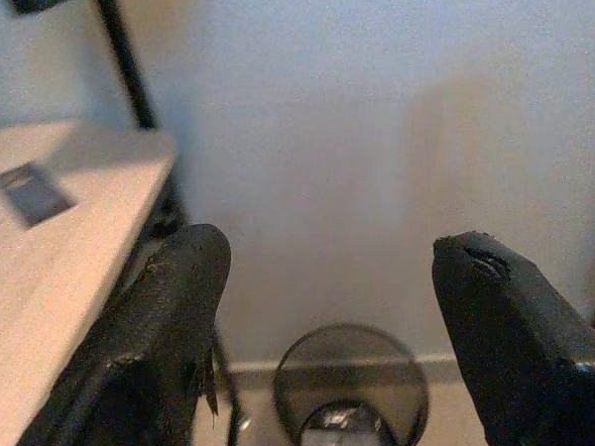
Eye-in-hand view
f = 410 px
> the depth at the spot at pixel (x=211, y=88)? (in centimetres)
52.8
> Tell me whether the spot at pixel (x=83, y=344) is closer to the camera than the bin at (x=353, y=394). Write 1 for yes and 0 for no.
1
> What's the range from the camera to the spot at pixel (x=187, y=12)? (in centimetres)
47.0
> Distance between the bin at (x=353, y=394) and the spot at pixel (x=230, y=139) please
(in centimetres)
61.2
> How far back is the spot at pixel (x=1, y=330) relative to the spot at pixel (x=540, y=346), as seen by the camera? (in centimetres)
20.3
